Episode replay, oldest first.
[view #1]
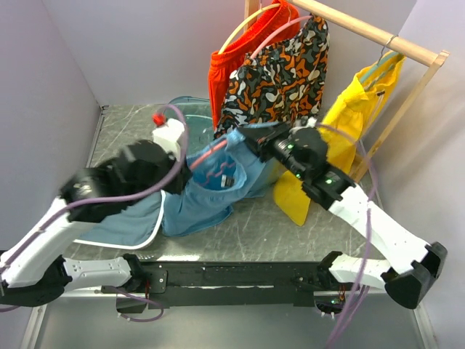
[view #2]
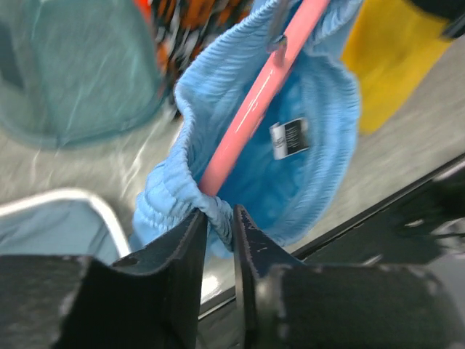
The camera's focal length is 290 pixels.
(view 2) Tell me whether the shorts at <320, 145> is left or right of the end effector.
right
